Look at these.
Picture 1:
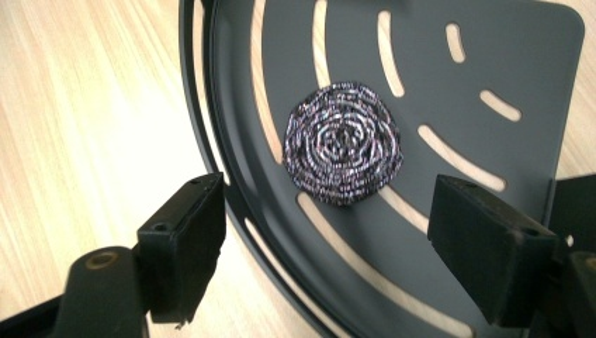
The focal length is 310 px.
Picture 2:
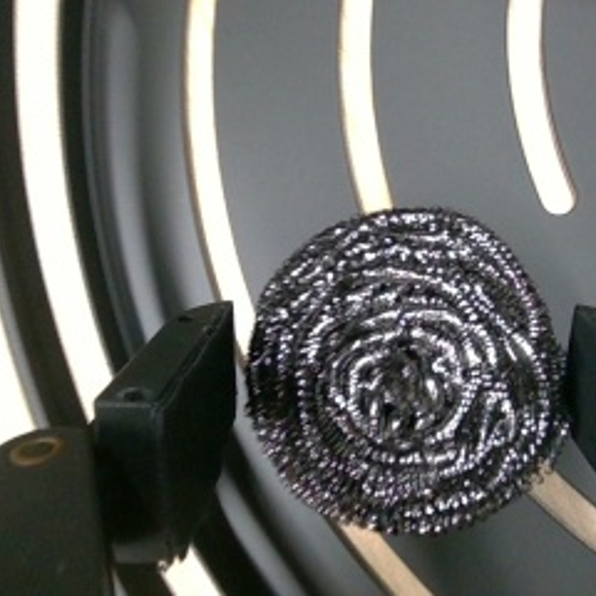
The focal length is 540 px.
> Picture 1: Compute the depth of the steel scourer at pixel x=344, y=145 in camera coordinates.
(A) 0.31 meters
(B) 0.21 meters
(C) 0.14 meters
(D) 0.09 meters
C
